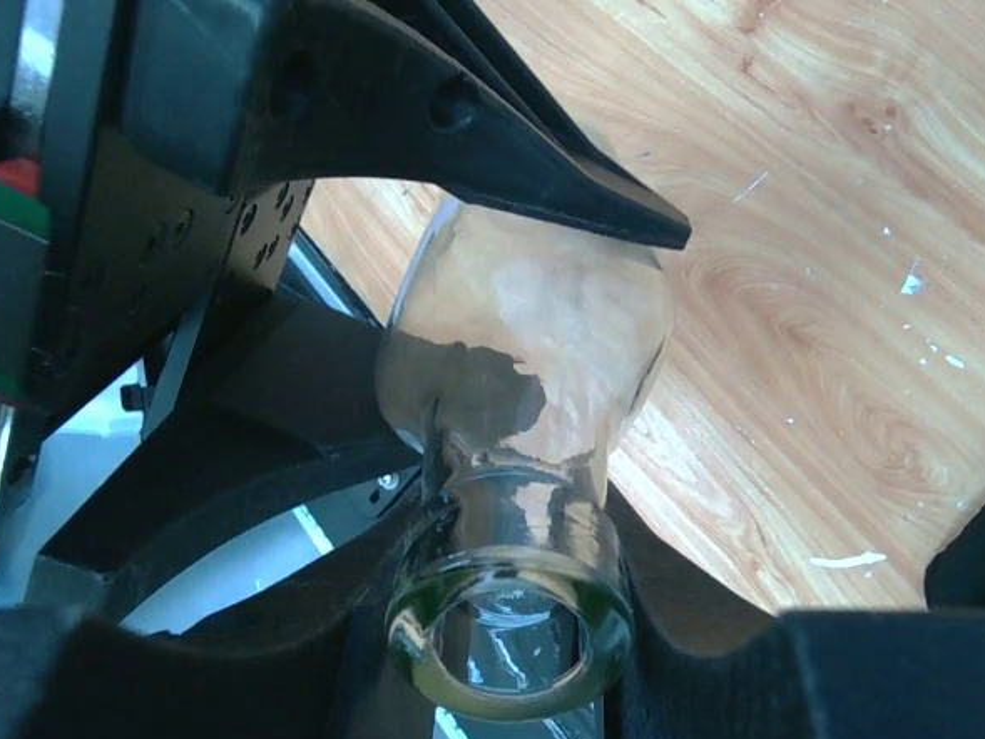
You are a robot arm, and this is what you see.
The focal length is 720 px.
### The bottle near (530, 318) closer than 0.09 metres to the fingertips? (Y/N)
Y

